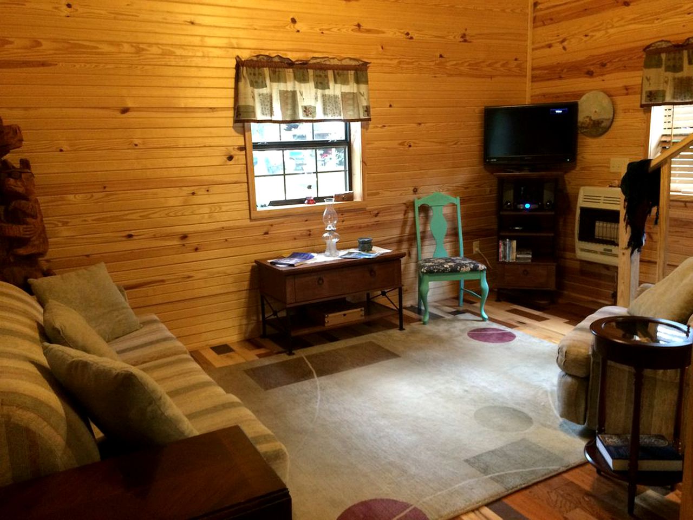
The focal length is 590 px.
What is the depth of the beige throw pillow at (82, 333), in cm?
207.2
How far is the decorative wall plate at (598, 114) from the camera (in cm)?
478.9
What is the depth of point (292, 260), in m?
4.15
